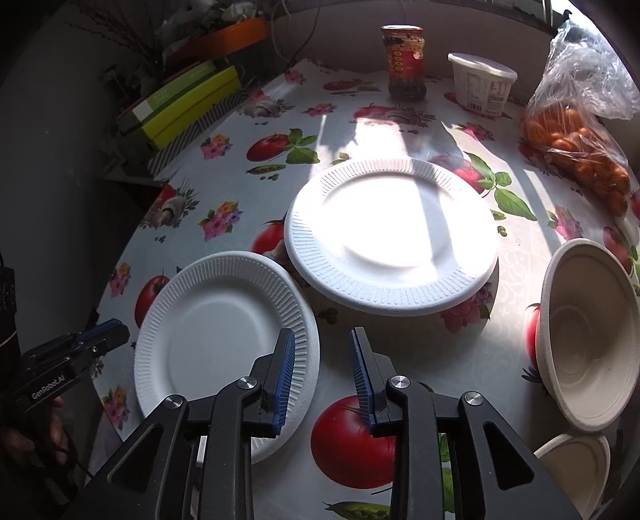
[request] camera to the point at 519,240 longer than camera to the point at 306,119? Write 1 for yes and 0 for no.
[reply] 0
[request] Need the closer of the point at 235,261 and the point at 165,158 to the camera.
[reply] Should be the point at 235,261.
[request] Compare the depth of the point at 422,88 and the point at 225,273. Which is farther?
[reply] the point at 422,88
